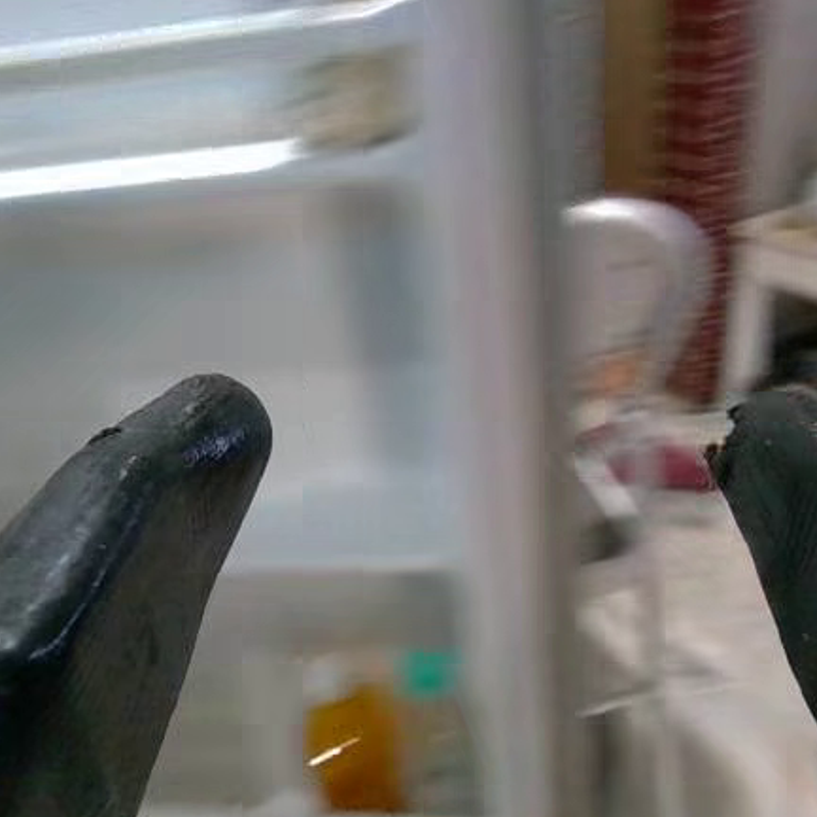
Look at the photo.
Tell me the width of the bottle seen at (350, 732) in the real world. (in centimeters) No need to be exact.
About 6 centimeters across.
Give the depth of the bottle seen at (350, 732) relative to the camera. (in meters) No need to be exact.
I'd say 0.47 meters.
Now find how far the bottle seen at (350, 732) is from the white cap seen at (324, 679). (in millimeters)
Around 38 millimeters.
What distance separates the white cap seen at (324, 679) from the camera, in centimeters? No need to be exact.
Approximately 47 centimeters.
